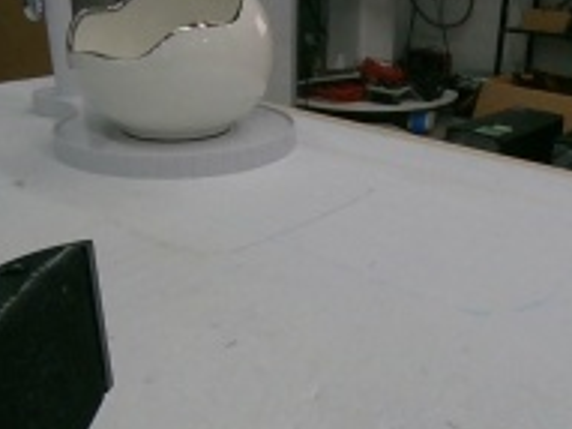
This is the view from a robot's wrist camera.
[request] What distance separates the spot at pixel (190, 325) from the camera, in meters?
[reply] 0.250 meters
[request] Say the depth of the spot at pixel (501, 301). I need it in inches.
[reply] 10.2 inches
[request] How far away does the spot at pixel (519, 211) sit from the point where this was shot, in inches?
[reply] 13.8 inches
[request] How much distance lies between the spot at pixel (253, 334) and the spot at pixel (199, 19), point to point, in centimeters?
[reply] 31.3 centimeters
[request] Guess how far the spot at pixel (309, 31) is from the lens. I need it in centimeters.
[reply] 284.9 centimeters
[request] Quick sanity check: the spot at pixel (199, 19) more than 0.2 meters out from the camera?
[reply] yes
